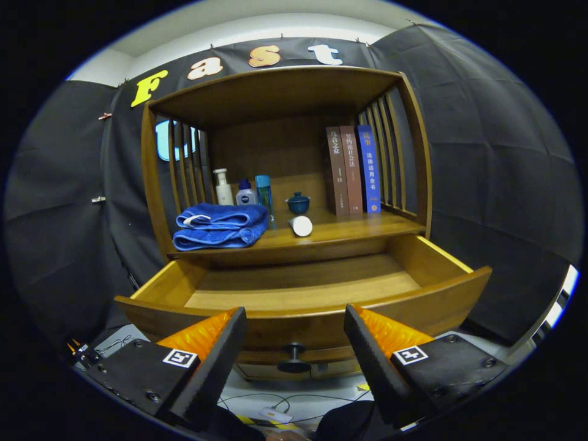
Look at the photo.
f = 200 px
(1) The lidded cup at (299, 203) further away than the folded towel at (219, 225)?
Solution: Yep
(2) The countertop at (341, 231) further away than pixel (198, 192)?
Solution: Nope
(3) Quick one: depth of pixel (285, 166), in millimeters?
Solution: ~665 mm
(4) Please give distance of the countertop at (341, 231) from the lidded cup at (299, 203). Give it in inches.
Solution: ~8.7 in
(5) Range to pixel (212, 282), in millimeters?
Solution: ~427 mm
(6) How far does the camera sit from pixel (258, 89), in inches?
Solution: ~14.2 in
